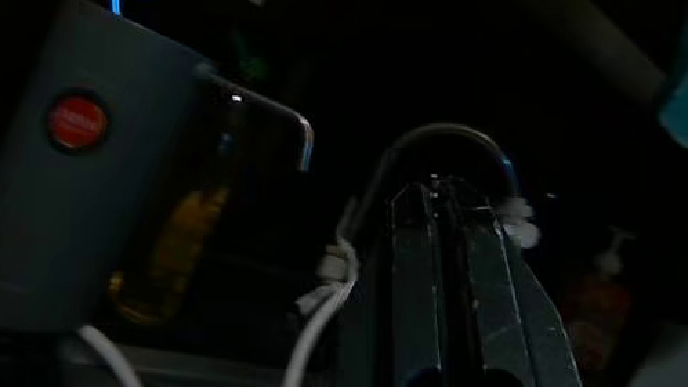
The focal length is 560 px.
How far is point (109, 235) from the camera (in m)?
0.43
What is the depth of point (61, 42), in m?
0.41
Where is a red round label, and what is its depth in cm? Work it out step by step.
Pixel: (76, 119)
Edges: (78, 96), (78, 148)
Size in pixels = 148 - 96 = 52 px
Actual size ~ 3.8 cm
Distance = focal length * actual size / size in pixels = 560 * 3.8 / 52 = 40.9 cm
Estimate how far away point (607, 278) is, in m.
0.78
